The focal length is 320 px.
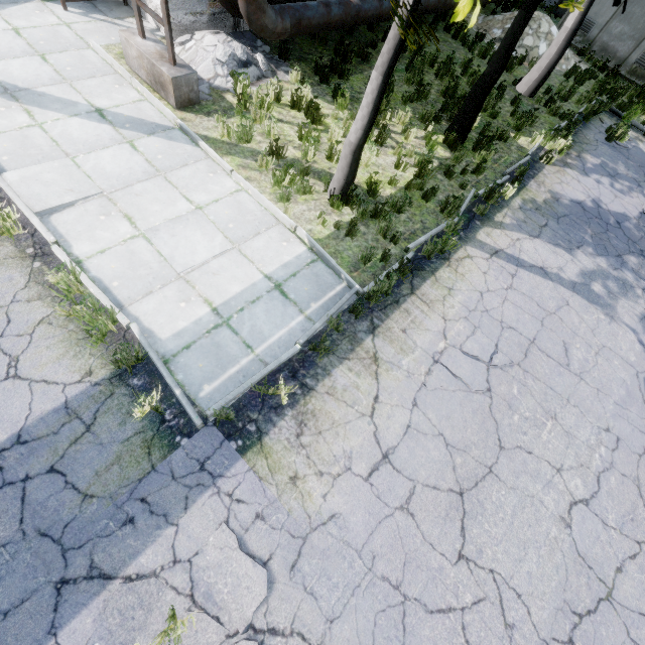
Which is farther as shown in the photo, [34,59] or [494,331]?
[34,59]

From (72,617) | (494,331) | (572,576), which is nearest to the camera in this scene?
(72,617)

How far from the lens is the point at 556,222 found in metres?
7.94

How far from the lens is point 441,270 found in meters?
6.19

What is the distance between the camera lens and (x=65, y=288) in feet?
14.2

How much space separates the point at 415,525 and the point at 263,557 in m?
1.84

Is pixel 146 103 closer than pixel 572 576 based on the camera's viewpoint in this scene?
No

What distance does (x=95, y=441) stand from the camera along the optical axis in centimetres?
360

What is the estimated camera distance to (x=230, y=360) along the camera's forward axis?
173 inches

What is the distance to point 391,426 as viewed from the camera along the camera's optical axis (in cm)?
448

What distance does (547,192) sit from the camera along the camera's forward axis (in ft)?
27.9

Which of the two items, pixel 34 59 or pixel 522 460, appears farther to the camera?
pixel 34 59

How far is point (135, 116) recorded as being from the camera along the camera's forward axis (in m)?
6.25

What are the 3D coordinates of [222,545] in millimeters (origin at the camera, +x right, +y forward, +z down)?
(-1055, 3393, 2348)

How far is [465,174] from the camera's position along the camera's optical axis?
787cm

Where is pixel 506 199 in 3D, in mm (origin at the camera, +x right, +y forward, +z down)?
(4482, 7859, -3009)

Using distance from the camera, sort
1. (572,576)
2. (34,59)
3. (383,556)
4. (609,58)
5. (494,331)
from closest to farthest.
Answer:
(383,556)
(572,576)
(494,331)
(34,59)
(609,58)

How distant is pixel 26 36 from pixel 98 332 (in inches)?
289

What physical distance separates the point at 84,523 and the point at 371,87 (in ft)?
21.6

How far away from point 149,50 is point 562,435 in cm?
1020

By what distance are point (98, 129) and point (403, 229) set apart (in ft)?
19.6

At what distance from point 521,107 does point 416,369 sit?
11.1 m

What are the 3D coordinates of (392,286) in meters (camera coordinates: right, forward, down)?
(1.15, 5.29, -0.59)
